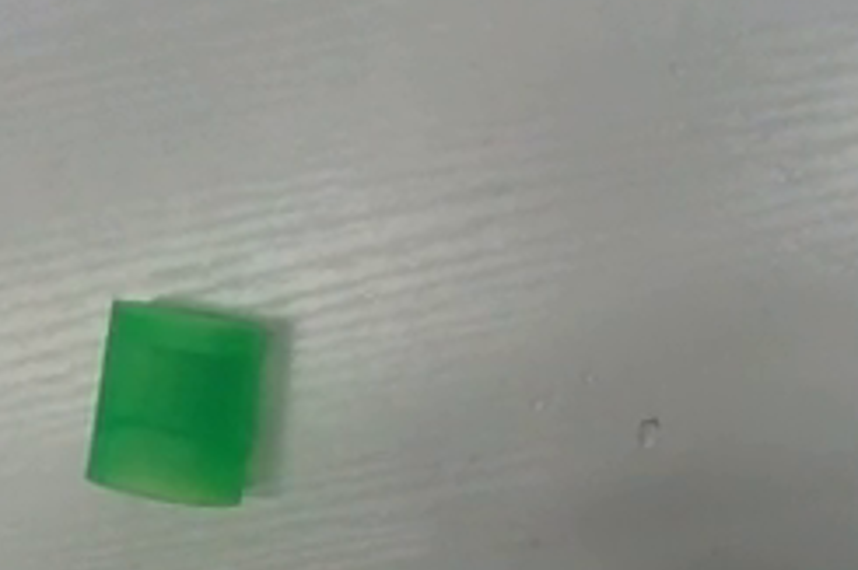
- Does the green cap at (176, 396) measure wider than 4 cm across? (yes/no)
- No.
